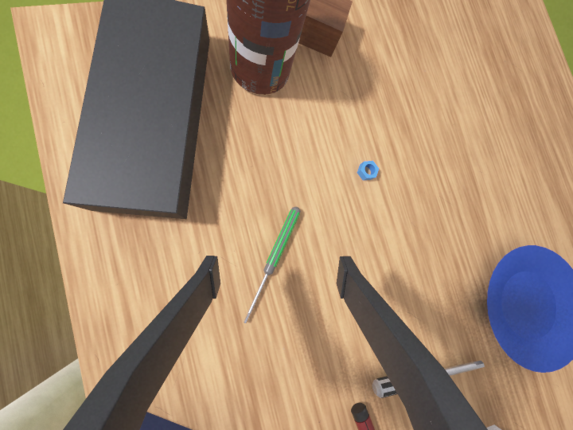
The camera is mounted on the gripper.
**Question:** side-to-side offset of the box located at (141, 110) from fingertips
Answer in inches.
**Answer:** left: 4.6 inches

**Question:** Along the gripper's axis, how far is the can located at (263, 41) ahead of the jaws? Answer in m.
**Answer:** 0.110 meters

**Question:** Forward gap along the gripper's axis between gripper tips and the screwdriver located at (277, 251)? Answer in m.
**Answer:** 0.074 meters

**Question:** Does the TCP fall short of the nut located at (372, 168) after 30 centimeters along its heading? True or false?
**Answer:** false

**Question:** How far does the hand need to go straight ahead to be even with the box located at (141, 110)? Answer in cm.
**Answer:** 9.8 centimeters

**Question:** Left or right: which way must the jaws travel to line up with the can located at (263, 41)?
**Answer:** left

